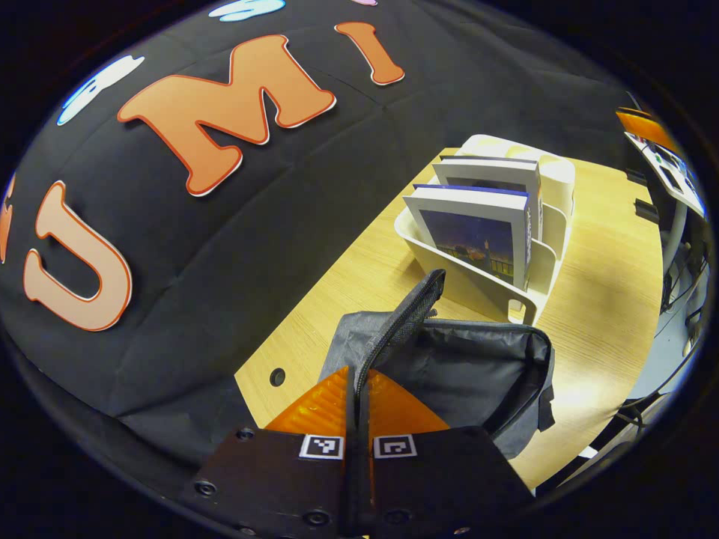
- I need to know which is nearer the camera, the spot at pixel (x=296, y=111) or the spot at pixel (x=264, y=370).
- the spot at pixel (x=296, y=111)
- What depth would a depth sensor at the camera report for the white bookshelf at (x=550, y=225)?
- 0.317 meters
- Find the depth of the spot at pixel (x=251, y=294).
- 0.528 meters
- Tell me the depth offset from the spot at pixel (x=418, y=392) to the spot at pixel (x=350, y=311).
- 0.225 meters
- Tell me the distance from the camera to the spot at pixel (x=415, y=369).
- 0.353 meters
